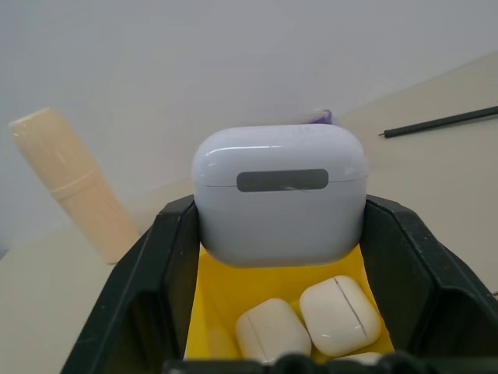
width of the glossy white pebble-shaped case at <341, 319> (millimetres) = 40
